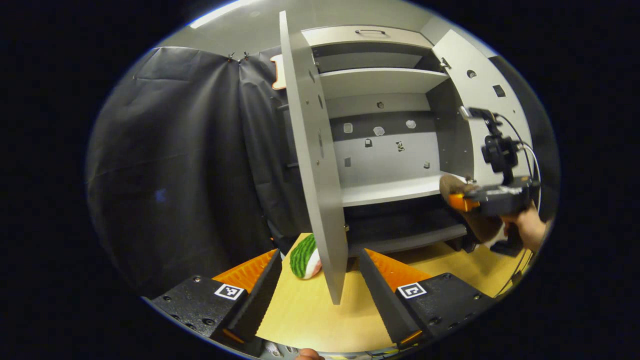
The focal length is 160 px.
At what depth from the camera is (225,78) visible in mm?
544

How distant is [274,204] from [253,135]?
0.417 metres

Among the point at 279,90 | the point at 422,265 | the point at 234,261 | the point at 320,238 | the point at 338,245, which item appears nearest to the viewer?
the point at 320,238

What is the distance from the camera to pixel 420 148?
2.001 ft

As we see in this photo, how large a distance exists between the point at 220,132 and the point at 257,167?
0.275 meters

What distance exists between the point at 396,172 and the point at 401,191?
23.4cm

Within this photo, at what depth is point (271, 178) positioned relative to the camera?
2.533 feet

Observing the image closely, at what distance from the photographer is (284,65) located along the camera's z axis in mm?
157

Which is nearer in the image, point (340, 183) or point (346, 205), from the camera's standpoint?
point (346, 205)

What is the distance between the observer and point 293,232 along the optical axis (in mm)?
856

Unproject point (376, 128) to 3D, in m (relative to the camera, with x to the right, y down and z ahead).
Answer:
(0.244, -0.264, 0.626)

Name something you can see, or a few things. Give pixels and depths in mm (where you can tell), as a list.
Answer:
- brown shoe [452, 186]
- green-striped shoe [304, 257]: 540 mm
- low bottom ledge [410, 240]: 458 mm

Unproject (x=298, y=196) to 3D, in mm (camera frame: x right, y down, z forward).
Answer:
(-106, 78, 794)

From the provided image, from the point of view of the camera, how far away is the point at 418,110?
55.9 centimetres

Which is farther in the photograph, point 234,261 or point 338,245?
point 234,261

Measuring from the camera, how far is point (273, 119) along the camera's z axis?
27.81 inches

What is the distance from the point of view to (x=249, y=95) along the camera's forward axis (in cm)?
66.7

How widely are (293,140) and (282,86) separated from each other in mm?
334
